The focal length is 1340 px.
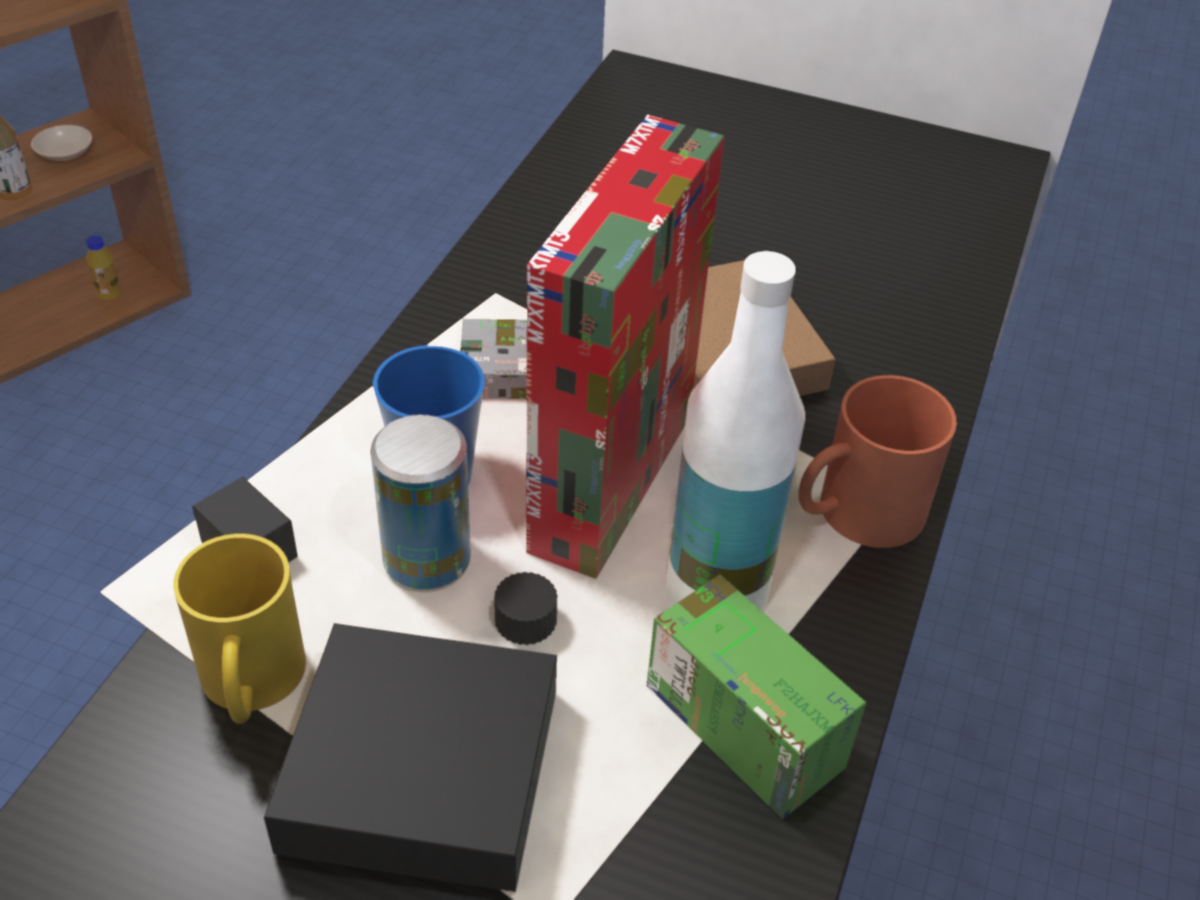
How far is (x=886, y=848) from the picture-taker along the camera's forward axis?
6.009 ft

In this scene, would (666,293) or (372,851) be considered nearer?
(372,851)

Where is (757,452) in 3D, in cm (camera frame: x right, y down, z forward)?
(9.9, 0.2, 84.1)

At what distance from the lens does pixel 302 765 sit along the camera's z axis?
0.829 m

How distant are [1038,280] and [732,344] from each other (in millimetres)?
2110

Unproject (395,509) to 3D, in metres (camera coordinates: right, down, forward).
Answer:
(-0.141, 0.041, 0.926)

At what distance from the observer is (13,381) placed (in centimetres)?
241.1

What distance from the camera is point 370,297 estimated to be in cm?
262.1

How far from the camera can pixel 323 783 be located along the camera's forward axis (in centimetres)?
82.1

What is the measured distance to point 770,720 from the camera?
32.62 inches

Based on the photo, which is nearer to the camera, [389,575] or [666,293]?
[666,293]

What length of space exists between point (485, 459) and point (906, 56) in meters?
0.698

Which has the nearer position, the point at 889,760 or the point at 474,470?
the point at 474,470

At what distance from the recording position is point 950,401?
45.65 inches

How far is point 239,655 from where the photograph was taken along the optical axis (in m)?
0.865

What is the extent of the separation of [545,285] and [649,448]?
23.3cm

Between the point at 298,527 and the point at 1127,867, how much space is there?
4.398ft
